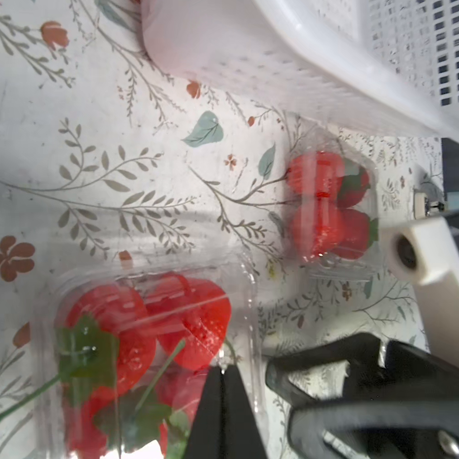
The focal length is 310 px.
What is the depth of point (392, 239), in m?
0.177
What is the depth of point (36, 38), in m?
0.132
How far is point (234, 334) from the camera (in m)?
0.198
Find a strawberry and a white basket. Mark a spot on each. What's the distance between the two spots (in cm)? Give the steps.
Strawberry: pixel (313, 173), depth ≈ 21.8 cm
White basket: pixel (283, 21), depth ≈ 7.8 cm
Difference in the image plane ≈ 5.5 cm
Depth difference = 21.8 - 7.8 = 14.0 cm
Straight-line distance = √(difference in the image plane² + depth difference²) = √(5.5² + 14.0²) = 15.0 cm
